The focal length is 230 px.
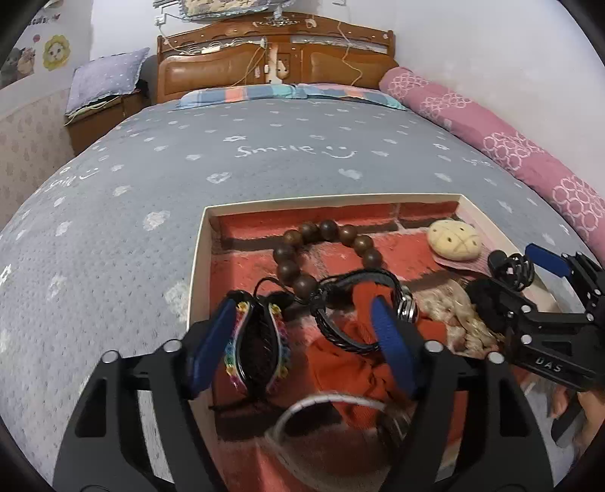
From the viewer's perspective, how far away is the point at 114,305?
6.01 inches

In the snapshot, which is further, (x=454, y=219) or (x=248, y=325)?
(x=454, y=219)

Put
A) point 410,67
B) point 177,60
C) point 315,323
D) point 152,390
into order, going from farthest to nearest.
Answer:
point 410,67, point 177,60, point 315,323, point 152,390

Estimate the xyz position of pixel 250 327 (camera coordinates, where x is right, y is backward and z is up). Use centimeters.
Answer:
(-3.2, -13.4, -5.3)

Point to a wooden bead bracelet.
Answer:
(325, 242)

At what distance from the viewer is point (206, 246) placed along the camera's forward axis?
190mm

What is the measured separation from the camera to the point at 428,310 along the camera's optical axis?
14.3cm

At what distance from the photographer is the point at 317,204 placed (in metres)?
0.231

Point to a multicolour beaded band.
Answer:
(257, 341)

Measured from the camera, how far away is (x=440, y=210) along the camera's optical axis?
276mm

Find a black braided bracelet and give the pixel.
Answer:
[356, 310]

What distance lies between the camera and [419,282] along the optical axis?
19.2 cm

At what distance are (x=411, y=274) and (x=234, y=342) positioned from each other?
0.535 ft

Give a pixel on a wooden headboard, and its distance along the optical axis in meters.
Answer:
(272,64), 1.229 meters

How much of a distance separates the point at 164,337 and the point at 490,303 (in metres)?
0.250

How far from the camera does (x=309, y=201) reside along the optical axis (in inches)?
8.94

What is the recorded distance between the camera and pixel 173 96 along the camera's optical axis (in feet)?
3.869

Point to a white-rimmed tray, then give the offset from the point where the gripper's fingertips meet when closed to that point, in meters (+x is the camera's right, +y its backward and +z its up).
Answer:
(197, 273), offset (-0.074, -0.022, 0.012)

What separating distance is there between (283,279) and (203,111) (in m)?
0.973

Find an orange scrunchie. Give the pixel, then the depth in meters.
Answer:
(352, 363), 0.116 meters

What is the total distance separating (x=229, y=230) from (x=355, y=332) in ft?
0.505

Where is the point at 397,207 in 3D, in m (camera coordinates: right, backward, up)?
(0.111, -0.258, 0.039)

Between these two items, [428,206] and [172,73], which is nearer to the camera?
[428,206]
